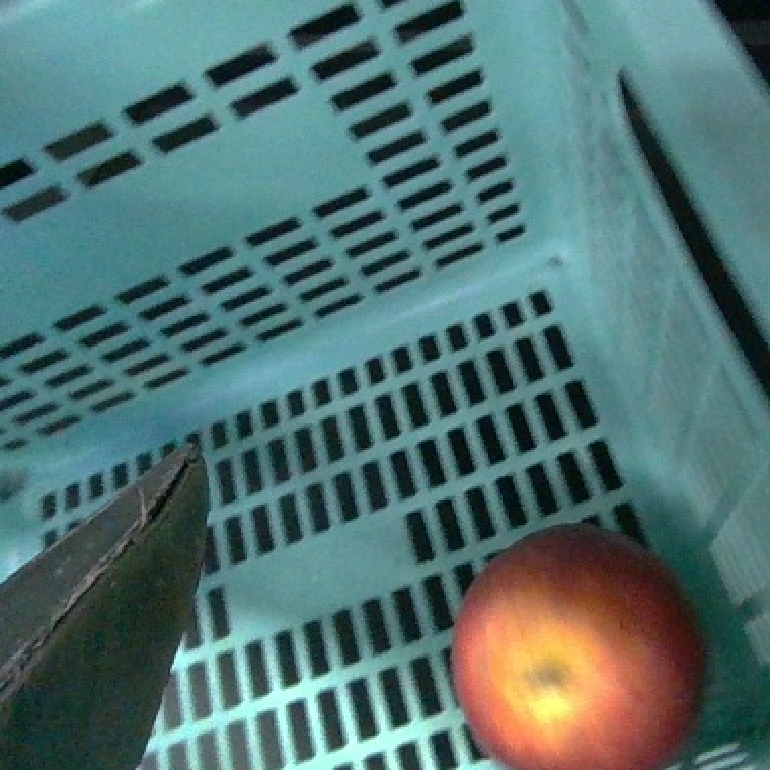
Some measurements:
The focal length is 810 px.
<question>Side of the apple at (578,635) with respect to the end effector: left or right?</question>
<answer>right</answer>
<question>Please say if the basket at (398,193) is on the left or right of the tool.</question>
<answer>left</answer>
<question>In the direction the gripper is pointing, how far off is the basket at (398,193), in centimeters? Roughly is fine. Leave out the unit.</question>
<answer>22</answer>
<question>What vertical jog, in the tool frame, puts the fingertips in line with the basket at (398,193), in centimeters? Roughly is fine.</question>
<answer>down 5</answer>
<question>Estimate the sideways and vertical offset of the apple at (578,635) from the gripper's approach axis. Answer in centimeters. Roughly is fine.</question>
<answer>right 2 / down 13</answer>
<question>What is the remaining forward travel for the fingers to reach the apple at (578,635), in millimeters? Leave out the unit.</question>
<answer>74</answer>
